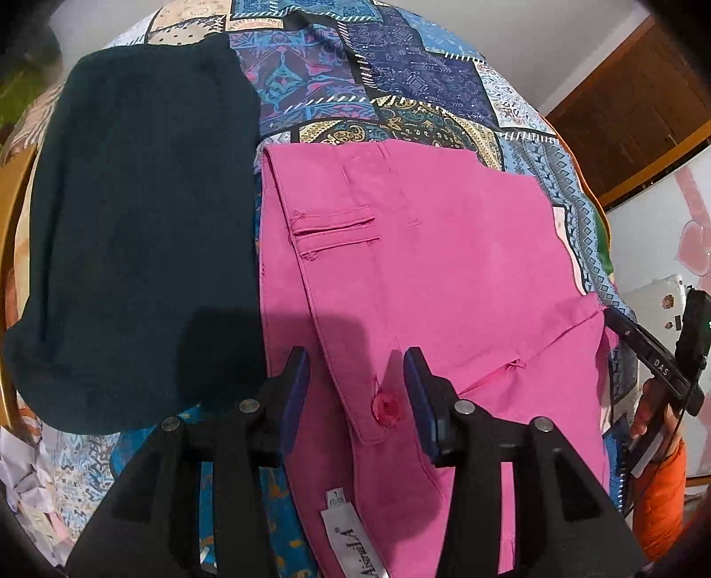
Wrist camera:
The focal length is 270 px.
* **the point at <399, 491> to the bed @ <400, 75> dist:** 17.3 in
* **the pink pants @ <444, 266> distance to camera:** 6.4 in
* **the point at <437, 174> camera depth:** 7.2 in
* **lens-to-point at <231, 391> distance:** 4.3 in
* **deeper object, the bed @ <400, 75> vs the point at <399, 491>:** the bed @ <400, 75>
* **distance camera to the point at <201, 77>:** 5.6 in
